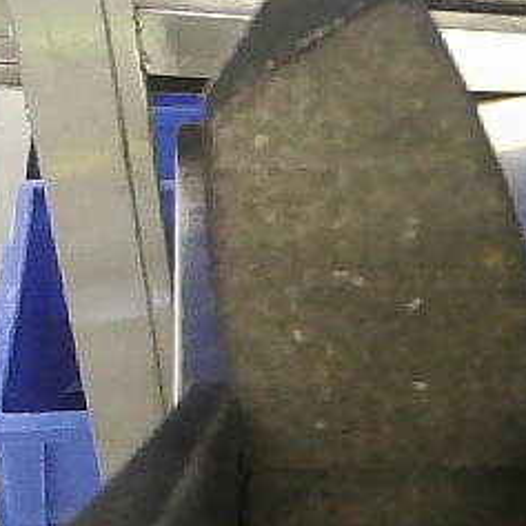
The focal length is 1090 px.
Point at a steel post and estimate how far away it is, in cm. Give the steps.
Pixel: (78, 72)
Opposite edges: (22, 86), (140, 67)
Span in the image = sqrt((140 - 22)**2 + (86 - 67)**2) = 120 px
Actual span ~ 6.2 cm
Distance = focal length * actual span / span in the image = 1090 * 6.2 / 120 = 56.3 cm
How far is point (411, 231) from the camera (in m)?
0.107
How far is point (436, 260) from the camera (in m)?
0.106
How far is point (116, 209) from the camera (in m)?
0.643
